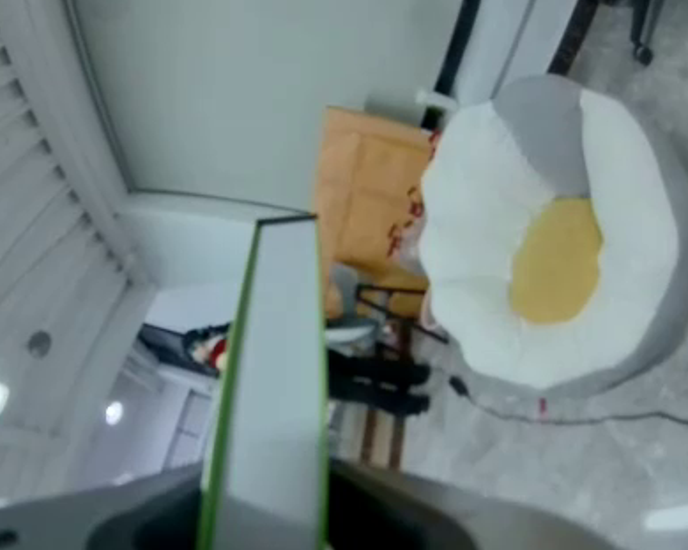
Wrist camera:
is the book at (267, 420) nearer to camera compared to pixel (358, 175)
yes
is pixel (490, 170) nearer to camera compared to pixel (322, 142)
yes
is pixel (158, 253) nearer to camera compared to pixel (407, 437)
no
is pixel (359, 418) nearer to camera compared to pixel (165, 158)
no
